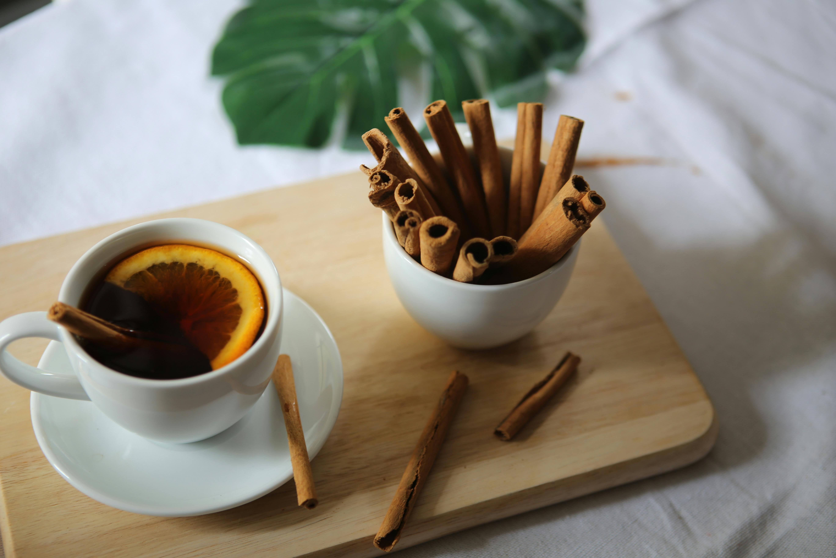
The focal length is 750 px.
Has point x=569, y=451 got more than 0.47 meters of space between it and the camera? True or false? False.
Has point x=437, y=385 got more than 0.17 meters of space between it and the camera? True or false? True.
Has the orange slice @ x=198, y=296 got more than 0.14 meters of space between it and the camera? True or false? True.
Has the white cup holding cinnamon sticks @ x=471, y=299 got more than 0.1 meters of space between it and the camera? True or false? True.
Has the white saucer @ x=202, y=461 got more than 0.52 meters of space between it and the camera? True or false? False.
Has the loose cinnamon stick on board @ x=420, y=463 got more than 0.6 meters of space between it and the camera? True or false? False.
